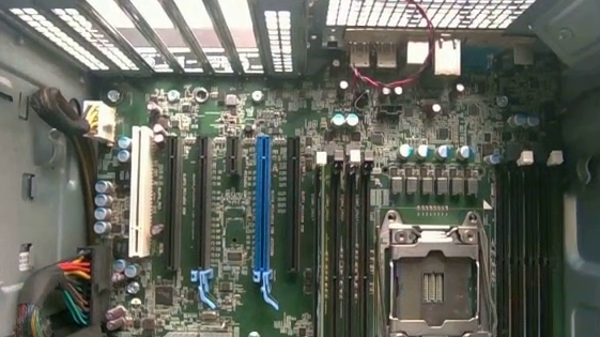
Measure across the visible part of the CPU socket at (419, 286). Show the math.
Actual size ≈ 7.2 cm
Opposite edges: (377, 286), (482, 286)
Apparent size = 482 - 377 = 105 px
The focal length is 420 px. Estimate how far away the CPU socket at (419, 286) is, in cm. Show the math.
Depth = focal length * actual size / apparent size = 420 * 7.2 / 105 = 28.8 cm
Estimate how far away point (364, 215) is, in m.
0.29
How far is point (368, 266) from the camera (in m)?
0.29
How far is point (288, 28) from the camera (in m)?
0.22
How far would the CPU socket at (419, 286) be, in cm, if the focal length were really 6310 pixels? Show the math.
Depth = focal length * actual size / apparent size = 6310 * 7.2 / 105 = 432.7 cm
